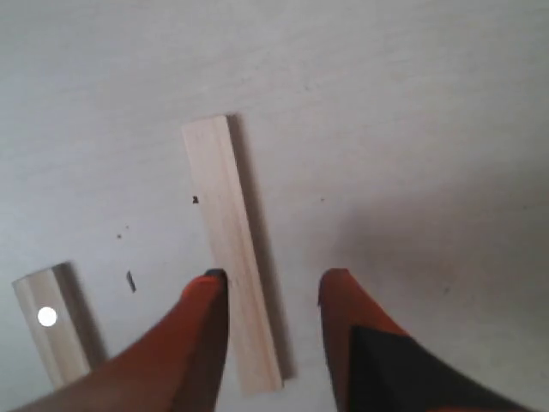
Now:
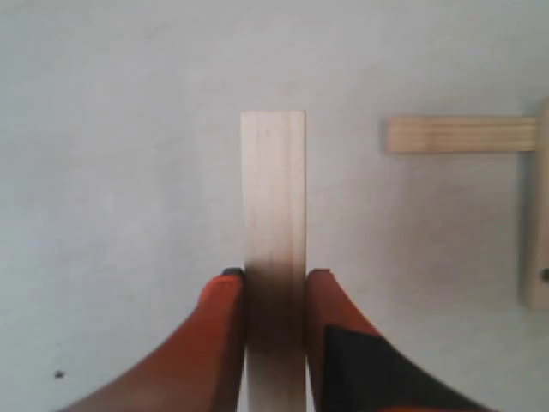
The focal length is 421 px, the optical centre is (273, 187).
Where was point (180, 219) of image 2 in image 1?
[336, 20]
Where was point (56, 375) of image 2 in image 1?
[194, 202]
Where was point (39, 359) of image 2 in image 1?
[175, 182]
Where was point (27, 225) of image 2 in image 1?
[157, 23]
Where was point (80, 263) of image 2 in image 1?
[217, 72]
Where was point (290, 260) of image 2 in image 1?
moved
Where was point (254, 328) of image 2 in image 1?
on the gripper
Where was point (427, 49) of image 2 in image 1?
out of view
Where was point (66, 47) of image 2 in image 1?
out of view
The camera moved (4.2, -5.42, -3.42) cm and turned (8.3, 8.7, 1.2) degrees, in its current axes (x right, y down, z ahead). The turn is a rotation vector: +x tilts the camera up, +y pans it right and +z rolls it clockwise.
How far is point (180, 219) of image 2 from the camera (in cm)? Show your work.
In image 1: (336, 20)
Lens distortion: small
With the camera's turn undone = (336, 20) rotated by (-8.3, -8.7, -1.2) degrees = (267, 88)
Shift in y = 88 - 219 = -131 px
Pixels from centre = 88 - 187 = -99 px
Depth = (focal length * move down - pixels from centre * move ahead) / shift = (421 * (-5.42) - (-99) * (-3.42)) / (-131) = (-2281.82 - 338.58) / (-131) = -2620.4 / (-131) = 20.0 cm
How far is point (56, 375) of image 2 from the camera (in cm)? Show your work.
In image 1: (194, 202)
Lens distortion: small
With the camera's turn undone = (194, 202) rotated by (-8.3, -8.7, -1.2) degrees = (124, 268)
Shift in y = 268 - 375 = -107 px
Pixels from centre = 268 - 187 = 81 px
Depth = (focal length * move down - pixels from centre * move ahead) / shift = (421 * (-5.42) - 81 * (-3.42)) / (-107) = (-2281.82 - (-277.02)) / (-107) = -2004.8 / (-107) = 18.7 cm
